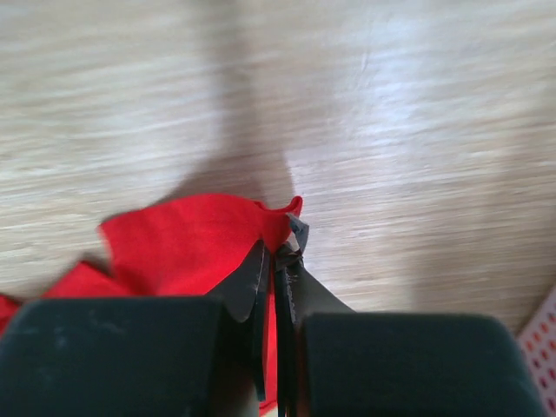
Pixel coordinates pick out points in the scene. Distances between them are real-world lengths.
Q: Next, the distance between the point at (135, 259) and the point at (470, 111).
A: about 21.3cm
Q: Give me the depth of the point at (185, 281).
A: about 22.4cm
Q: Roughly how far is the point at (185, 281) from the point at (320, 260) in the actual scene?
A: about 9.0cm
Q: How far do you reckon the point at (86, 273) is from the point at (36, 171)?
A: about 7.4cm
